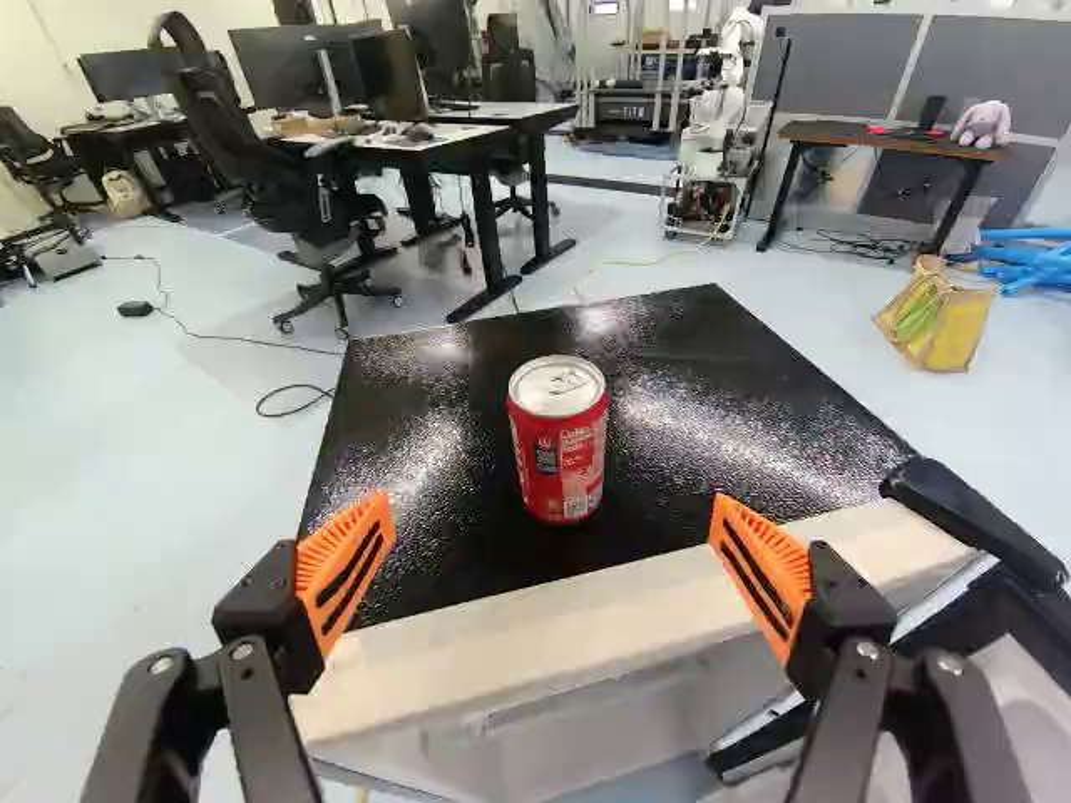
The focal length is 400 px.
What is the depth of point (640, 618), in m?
0.23
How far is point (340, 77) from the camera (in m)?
2.07
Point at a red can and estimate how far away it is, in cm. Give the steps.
Pixel: (559, 400)
Endpoints: (512, 439), (604, 439)
Size in the image = 604 - 512 = 92 px
Physical size ≈ 5.3 cm
Depth = focal length * physical size / size in the image = 400 * 5.3 / 92 = 23.0 cm
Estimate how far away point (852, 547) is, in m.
0.25
